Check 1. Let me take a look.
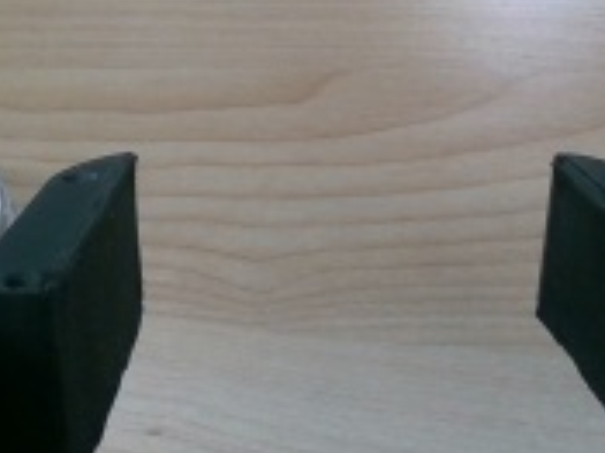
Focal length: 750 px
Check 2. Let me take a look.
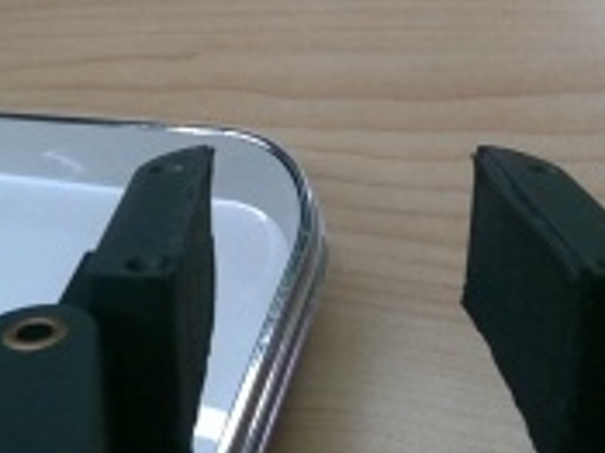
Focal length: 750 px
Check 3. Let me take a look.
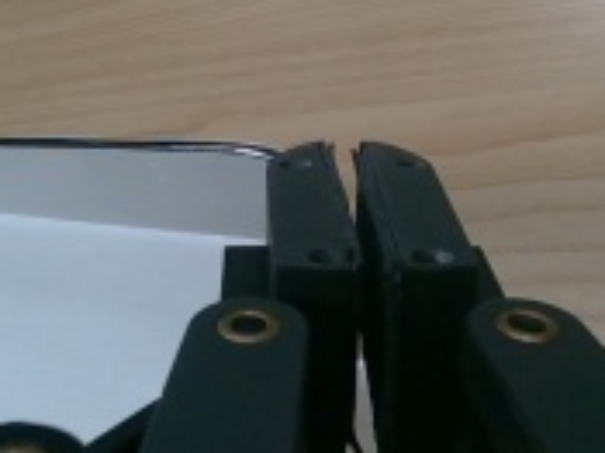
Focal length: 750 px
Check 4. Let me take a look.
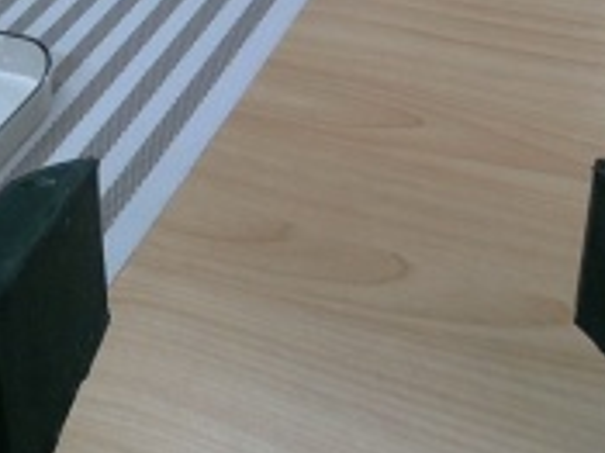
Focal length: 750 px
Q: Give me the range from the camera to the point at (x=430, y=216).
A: Around 24.9 cm.
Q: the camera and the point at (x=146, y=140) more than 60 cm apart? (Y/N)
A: N.
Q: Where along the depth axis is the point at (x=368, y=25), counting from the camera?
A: Around 31.6 cm.
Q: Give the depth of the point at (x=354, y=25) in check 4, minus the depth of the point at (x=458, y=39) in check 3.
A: 9.9 cm.
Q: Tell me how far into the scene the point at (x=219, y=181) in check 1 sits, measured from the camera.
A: Around 20.2 cm.
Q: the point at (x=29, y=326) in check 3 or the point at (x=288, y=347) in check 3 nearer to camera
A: The point at (x=288, y=347) in check 3.
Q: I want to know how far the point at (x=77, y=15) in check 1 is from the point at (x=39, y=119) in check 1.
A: Around 4.9 cm.
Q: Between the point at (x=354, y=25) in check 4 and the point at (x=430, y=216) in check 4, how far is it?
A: Around 10.9 cm.
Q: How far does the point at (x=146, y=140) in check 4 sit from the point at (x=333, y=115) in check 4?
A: Around 7.4 cm.
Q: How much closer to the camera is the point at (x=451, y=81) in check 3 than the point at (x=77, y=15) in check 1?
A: 4.4 cm.
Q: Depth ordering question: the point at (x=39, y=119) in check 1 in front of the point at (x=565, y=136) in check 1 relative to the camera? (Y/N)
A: N.
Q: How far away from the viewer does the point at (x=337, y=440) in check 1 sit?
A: Around 15.8 cm.
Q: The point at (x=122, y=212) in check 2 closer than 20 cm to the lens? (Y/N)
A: Y.
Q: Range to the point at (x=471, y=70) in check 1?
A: Around 21.3 cm.
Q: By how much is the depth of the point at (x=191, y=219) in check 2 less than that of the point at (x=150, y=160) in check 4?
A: 20.1 cm.
